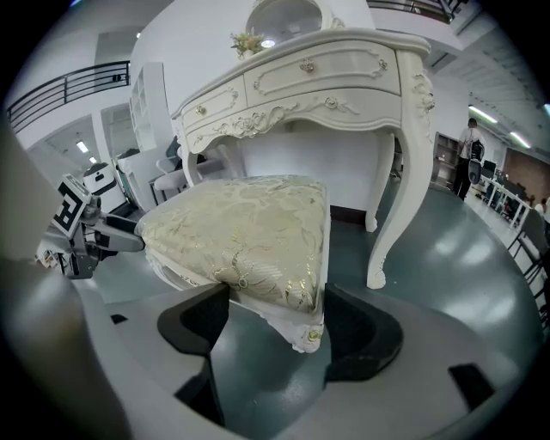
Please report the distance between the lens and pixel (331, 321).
~0.067m

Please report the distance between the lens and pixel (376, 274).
~0.370m

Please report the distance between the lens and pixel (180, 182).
~0.647m

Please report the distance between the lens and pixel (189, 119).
~0.388m

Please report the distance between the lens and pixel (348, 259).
~0.536m

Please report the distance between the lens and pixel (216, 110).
~0.343m

